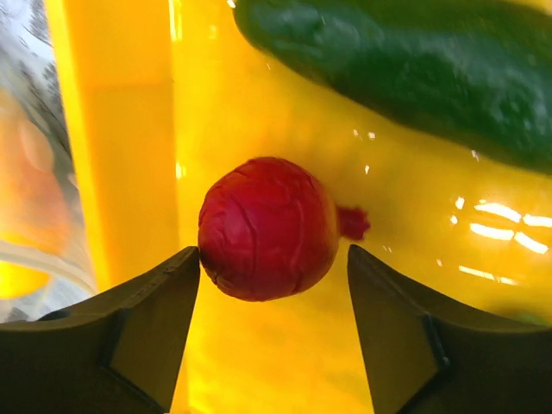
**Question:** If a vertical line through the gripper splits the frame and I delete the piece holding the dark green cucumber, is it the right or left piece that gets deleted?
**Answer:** right

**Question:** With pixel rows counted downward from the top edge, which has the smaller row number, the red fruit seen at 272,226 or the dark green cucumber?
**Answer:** the dark green cucumber

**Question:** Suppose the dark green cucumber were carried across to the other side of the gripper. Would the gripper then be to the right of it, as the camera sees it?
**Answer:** yes

